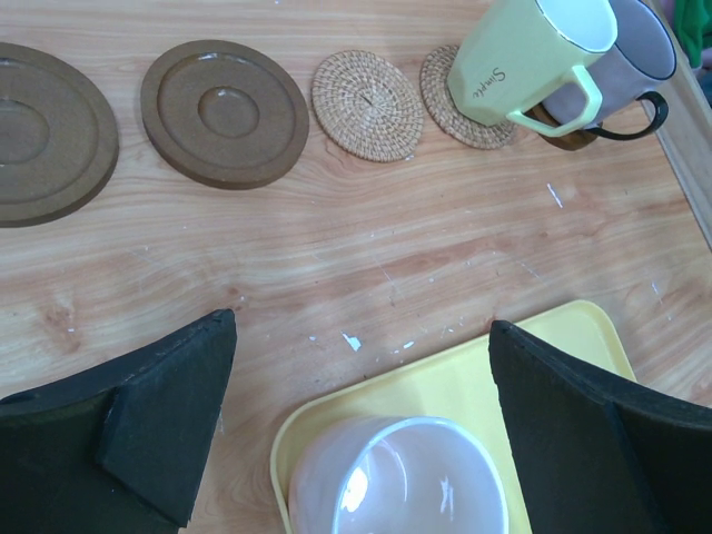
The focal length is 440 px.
The tan woven coaster seen at <367, 105> sits 14 inches from the camera.
The yellow rectangular tray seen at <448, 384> sits 12 inches from the camera.
Measured against the claw, the yellow rectangular tray lies right.
